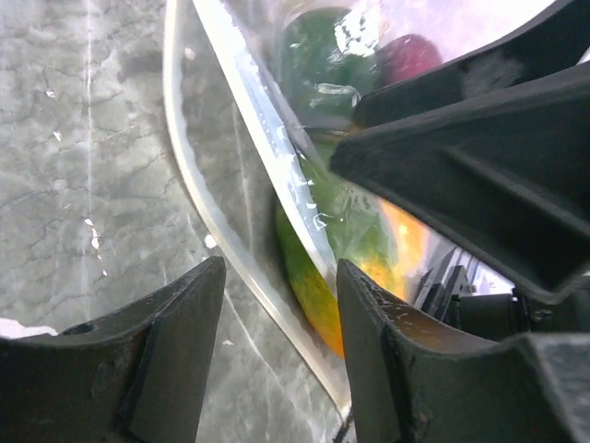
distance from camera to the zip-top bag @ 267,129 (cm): 13.1
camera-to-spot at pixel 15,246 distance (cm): 10.6
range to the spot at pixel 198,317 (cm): 11.1
